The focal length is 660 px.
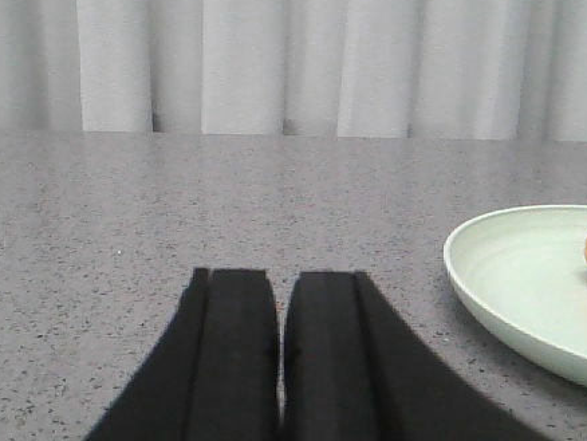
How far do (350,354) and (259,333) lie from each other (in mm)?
14

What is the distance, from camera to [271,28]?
0.679 m

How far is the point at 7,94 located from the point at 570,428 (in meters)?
0.669

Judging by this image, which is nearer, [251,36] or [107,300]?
[107,300]

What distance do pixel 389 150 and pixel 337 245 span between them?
26.0cm

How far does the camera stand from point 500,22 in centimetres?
65.7

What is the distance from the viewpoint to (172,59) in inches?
28.29

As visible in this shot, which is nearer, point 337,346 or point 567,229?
point 337,346

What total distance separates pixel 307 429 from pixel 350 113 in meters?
0.644

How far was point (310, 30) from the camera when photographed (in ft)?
2.240

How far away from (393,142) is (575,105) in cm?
19.4

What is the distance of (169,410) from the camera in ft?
0.256

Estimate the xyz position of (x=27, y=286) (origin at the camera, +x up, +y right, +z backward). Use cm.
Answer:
(-3.7, -15.1, -37.9)

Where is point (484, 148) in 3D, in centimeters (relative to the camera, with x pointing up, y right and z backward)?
(7.5, 19.8, -68.1)

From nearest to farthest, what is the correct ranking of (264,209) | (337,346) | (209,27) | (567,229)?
(337,346)
(567,229)
(264,209)
(209,27)

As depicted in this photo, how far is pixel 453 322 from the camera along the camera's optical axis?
1.135ft

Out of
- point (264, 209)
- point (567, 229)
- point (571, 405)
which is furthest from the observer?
point (264, 209)

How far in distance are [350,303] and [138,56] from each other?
0.652 meters

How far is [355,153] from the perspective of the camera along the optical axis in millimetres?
659

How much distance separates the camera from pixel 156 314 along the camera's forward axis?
34.9cm

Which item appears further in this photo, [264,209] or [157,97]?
[157,97]

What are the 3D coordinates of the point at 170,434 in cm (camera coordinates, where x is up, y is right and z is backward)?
(-2.3, -1.3, -7.4)

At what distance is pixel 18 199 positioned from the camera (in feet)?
1.700
